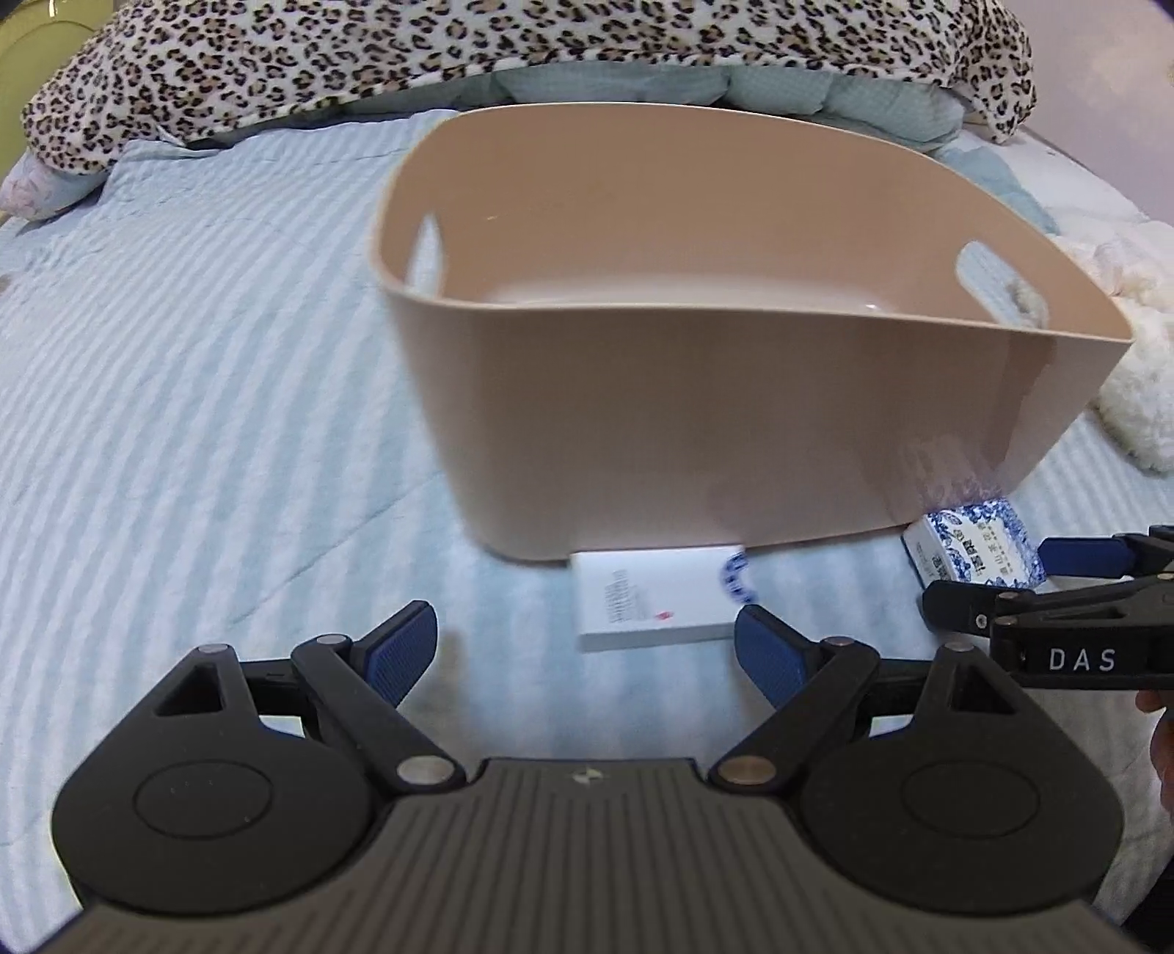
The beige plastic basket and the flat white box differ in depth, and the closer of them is the beige plastic basket.
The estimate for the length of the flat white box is 0.05m.
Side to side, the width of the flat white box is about 0.03m.
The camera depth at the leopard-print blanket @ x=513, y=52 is 0.48m.
